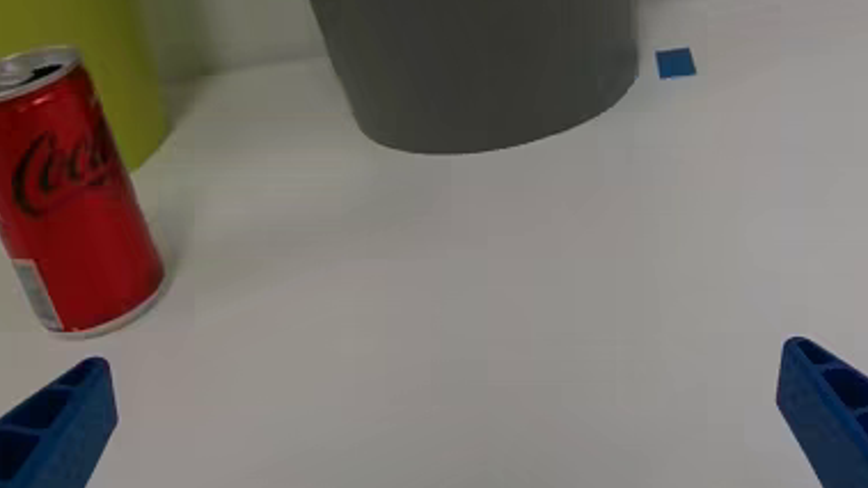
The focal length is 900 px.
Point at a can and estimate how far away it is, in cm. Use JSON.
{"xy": [44, 154], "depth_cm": 31.9}
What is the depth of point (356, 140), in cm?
46.9
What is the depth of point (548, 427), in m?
0.261
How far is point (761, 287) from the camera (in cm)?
29.9
